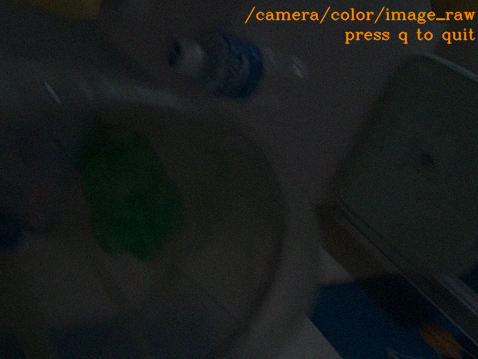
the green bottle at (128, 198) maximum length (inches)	3.9
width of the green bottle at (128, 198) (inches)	2.2
